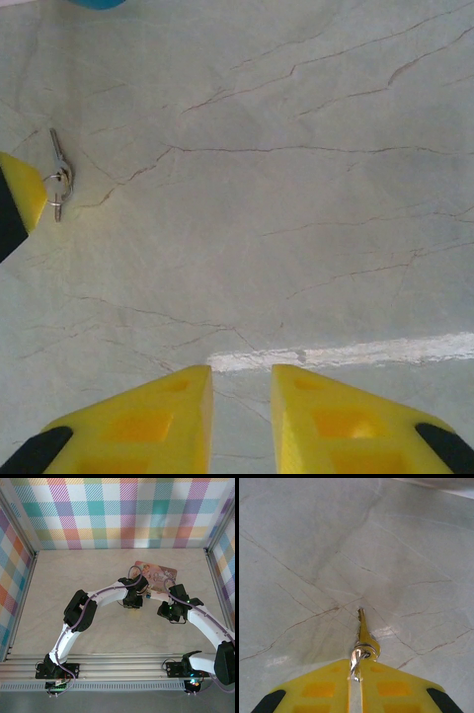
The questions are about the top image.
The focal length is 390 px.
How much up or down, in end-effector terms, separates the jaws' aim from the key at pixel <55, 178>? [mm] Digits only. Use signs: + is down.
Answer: -12
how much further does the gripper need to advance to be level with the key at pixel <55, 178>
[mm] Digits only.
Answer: 126
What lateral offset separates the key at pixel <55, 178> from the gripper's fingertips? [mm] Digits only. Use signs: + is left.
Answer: 95
